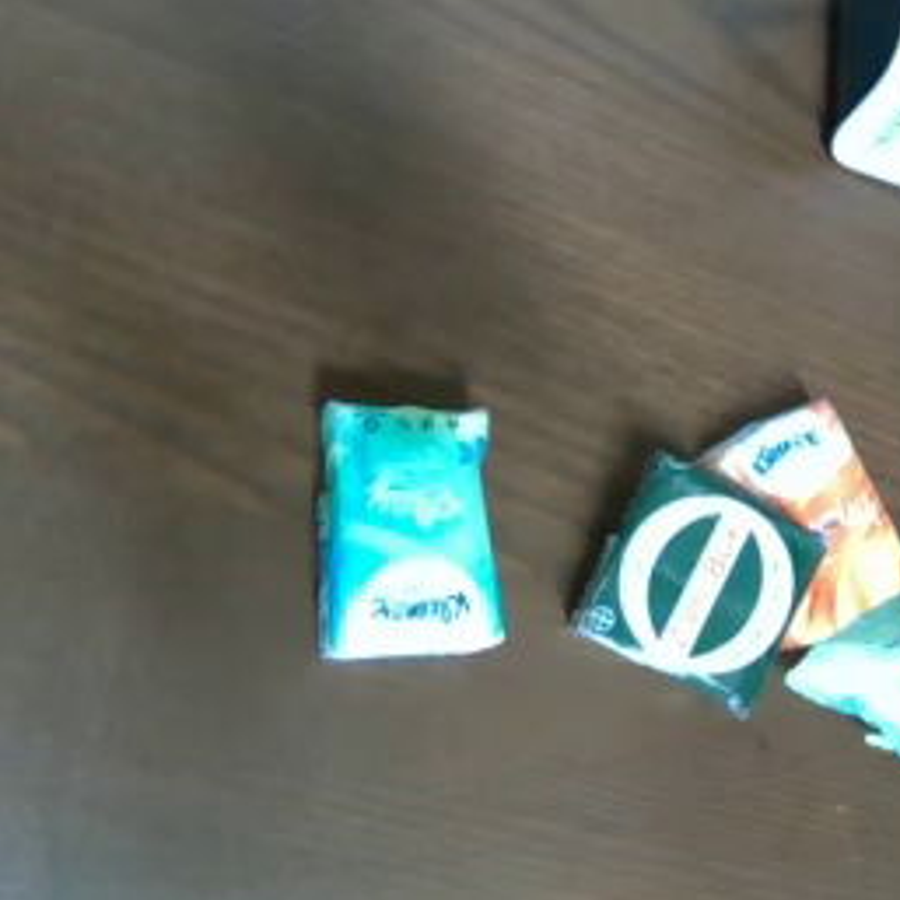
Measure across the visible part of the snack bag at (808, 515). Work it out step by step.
True size ≈ 7.2 cm
Edge pixels: (768, 422), (853, 618)
Size in the image = √((853 - 768)² + (618 - 422)²) = 214 px
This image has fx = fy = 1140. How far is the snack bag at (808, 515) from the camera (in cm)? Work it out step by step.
Depth = focal length · true size / size in the image = 1140 · 7.2 / 214 = 38.4 cm
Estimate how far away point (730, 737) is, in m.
0.391
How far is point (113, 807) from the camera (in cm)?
31.9
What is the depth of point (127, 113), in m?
0.365
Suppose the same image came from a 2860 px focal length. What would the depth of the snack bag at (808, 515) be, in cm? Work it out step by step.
Depth = focal length · true size / size in the image = 2860 · 7.2 / 214 = 96.2 cm
